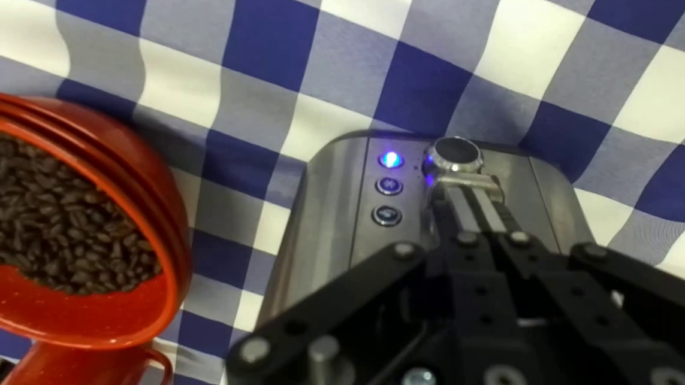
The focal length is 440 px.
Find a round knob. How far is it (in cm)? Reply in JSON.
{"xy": [453, 155], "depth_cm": 19.8}
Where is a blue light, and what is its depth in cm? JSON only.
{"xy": [390, 159], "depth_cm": 21.3}
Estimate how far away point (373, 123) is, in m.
0.25
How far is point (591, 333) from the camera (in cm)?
8.6
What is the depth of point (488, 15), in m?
0.21
